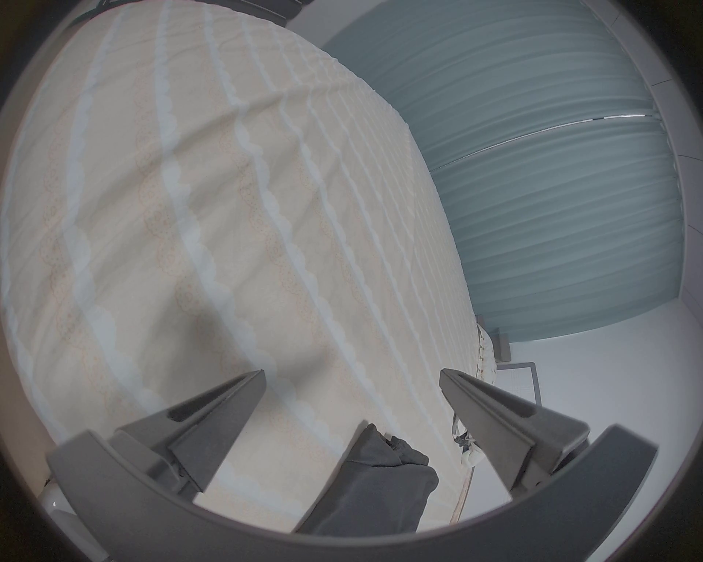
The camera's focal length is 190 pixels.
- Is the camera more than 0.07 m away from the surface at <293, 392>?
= Yes.
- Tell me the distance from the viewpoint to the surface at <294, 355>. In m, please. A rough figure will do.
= 0.15
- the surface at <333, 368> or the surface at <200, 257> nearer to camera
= surface at <200, 257>
